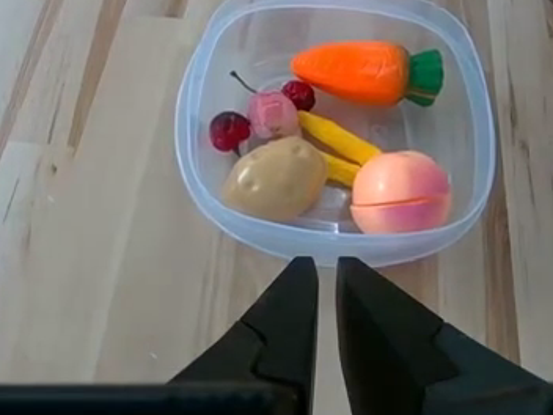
what is distance between the tan potato @ (272, 178) and the orange carrot @ (366, 73)
(Unit: cm) Reply in plain English.
Answer: The tan potato @ (272, 178) and the orange carrot @ (366, 73) are 9 cm apart.
Depth estimate for the orange carrot @ (366, 73), please. (Unit: cm) Reply in plain English.
Answer: The orange carrot @ (366, 73) has a depth from the camera of 30 cm.
How far does the spot at (73, 257) lie from the point of view of this shot? (Unit: cm) Reply in plain English.
Answer: The camera is separated from the spot at (73, 257) by 29 cm.
For this image, determine the depth of the tan potato @ (272, 178). (Unit: cm) Reply in plain English.
Answer: Relative to the camera, the tan potato @ (272, 178) sits at a depth of 27 cm.
What depth would a depth sensor at the camera report for the spot at (382, 335)? (Unit: cm) Reply in plain English.
Answer: From the lens, the spot at (382, 335) is about 7 cm away.
What is the Euclidean distance between the spot at (244, 249) and the spot at (121, 359)? (Unit: cm) Reply in plain English.
Answer: The distance from the spot at (244, 249) to the spot at (121, 359) is 9 cm.
The spot at (382, 335) and the spot at (73, 257): distance? (Unit: cm) Reply in plain English.
Answer: The direct distance between the spot at (382, 335) and the spot at (73, 257) works out to 25 cm.
i need the depth for the spot at (121, 359)
(Unit: cm) Reply in plain English.
Answer: The spot at (121, 359) appears at a camera distance of 27 cm.
